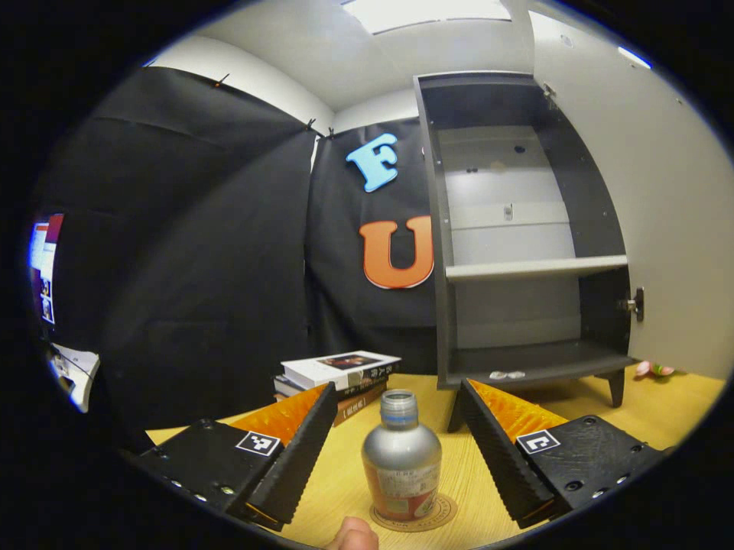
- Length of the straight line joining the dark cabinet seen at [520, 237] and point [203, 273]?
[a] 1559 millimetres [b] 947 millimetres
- [b]
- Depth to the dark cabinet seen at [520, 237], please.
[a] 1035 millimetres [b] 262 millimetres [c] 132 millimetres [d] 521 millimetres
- [d]
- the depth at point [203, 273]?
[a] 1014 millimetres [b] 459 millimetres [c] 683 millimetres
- [c]
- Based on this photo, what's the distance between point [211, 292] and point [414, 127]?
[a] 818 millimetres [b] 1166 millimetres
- [b]
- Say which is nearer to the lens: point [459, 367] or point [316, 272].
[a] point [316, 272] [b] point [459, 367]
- [b]
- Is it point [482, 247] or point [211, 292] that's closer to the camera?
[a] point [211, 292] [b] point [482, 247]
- [b]
